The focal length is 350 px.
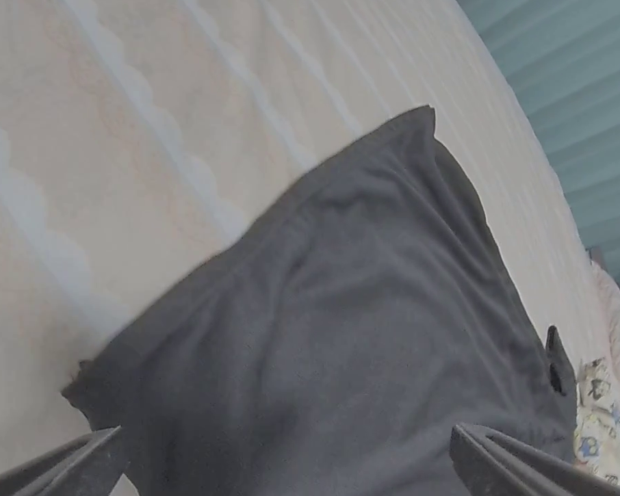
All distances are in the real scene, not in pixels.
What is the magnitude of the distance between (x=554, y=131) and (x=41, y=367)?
178.9 cm

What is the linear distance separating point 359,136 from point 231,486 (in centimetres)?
25.2

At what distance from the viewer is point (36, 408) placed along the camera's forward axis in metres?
0.095

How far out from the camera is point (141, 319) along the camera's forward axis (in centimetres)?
12.7

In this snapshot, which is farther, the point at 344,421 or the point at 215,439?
the point at 344,421

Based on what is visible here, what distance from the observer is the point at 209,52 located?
0.198 m

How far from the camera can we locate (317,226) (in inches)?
8.09

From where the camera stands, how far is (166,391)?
4.79 inches

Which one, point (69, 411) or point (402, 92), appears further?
point (402, 92)

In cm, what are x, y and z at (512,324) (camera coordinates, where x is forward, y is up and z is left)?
(35.9, -8.3, -22.4)

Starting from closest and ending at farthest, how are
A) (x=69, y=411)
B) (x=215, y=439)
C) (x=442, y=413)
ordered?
(x=69, y=411), (x=215, y=439), (x=442, y=413)

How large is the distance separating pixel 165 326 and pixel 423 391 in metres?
0.188

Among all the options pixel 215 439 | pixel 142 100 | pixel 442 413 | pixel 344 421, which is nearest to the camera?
pixel 215 439

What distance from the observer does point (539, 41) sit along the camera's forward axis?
46.30 inches

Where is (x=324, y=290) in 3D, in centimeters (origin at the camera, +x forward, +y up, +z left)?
(19.6, -2.3, -0.8)

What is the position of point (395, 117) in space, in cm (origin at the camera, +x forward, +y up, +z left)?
(31.8, 12.2, -8.0)

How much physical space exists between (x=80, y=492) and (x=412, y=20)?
66.5cm

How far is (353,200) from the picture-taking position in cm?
23.7

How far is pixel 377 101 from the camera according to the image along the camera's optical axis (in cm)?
32.1

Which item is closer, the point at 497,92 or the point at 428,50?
the point at 428,50

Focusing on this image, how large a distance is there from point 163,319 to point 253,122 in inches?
5.14

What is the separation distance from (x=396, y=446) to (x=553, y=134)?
5.429 feet

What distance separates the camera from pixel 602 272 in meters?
1.246
